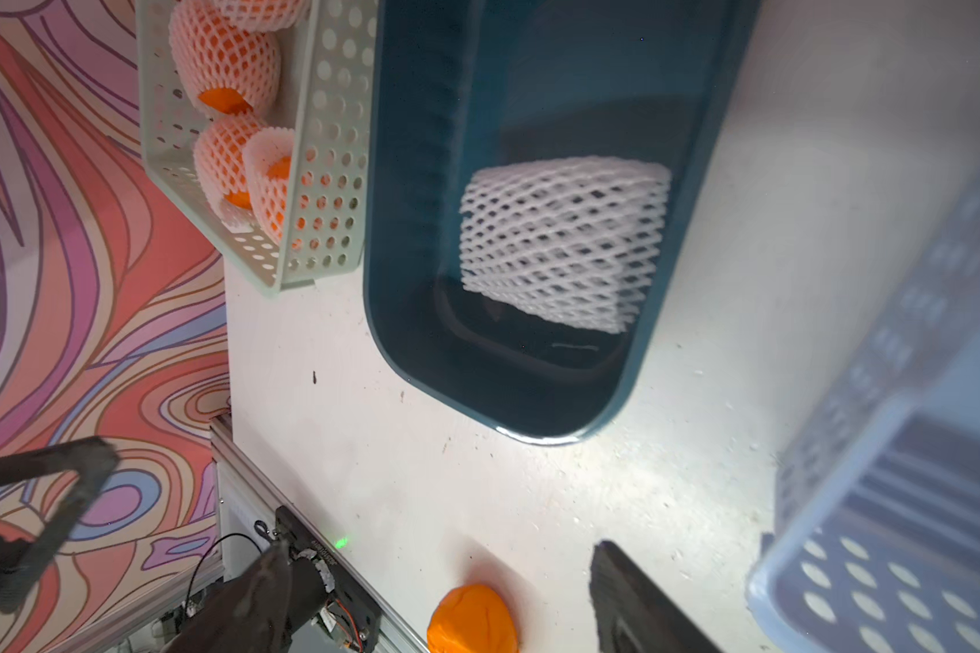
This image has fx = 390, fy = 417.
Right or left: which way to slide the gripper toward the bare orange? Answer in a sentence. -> Relative to my fingers, the bare orange is on my right.
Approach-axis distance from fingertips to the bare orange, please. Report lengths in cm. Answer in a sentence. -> Along the tool axis, the bare orange sits beyond the tool tip by 10.5cm.
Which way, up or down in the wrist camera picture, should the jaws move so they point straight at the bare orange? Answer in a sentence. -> Judging by the wrist camera, the tool tip reaches alignment with the bare orange by moving down.
